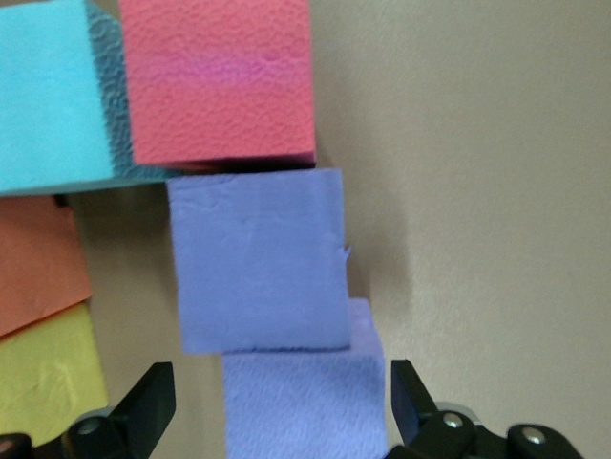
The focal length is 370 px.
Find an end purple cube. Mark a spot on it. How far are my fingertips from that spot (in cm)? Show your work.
Where the fingertips would meet: at (283, 365), depth ≈ 16.4 cm
End purple cube: at (306, 402), depth ≈ 12.4 cm
Forward = object depth - fingertip depth = 12.4 - 16.4 = -4.0 cm
Right of the fingertips ≈ 1.1 cm
Down from the fingertips ≈ -0.2 cm
Straight-line distance = √(forward² + right² + down²) = √((-4.0)² + 1.1² + (-0.2)²) = 4.2 cm
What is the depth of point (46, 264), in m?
0.160
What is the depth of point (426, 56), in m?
0.168
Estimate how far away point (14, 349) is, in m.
0.142
